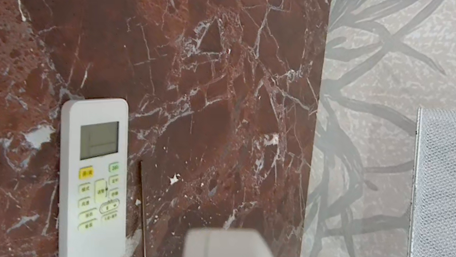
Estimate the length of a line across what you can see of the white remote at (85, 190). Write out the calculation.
Physical span ≈ 5.4 cm
Endpoints: (59, 190), (125, 191)
Span in pixels = √((125 - 59)² + (191 - 190)²) = 66 px
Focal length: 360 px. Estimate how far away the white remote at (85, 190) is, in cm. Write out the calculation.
Distance from the camera = focal length · physical span / span in pixels = 360 · 5.4 / 66 = 29.5 cm
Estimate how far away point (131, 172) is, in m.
0.342
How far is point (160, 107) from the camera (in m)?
0.370
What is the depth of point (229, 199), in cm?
48.5
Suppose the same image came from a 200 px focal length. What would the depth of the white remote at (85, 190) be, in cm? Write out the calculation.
Distance from the camera = focal length · physical span / span in pixels = 200 · 5.4 / 66 = 16.4 cm
